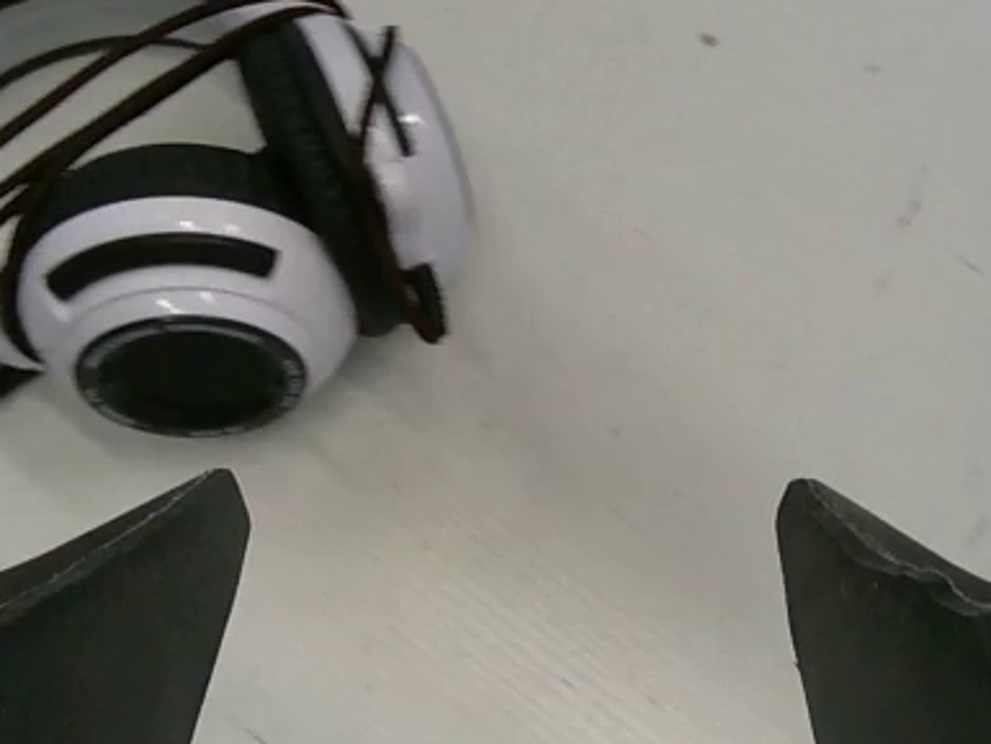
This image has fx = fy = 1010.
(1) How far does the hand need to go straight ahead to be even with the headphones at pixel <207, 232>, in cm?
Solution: 12.5
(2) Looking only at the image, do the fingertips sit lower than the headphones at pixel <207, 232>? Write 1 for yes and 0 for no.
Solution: 1
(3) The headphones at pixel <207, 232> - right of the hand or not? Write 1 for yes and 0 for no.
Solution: 0
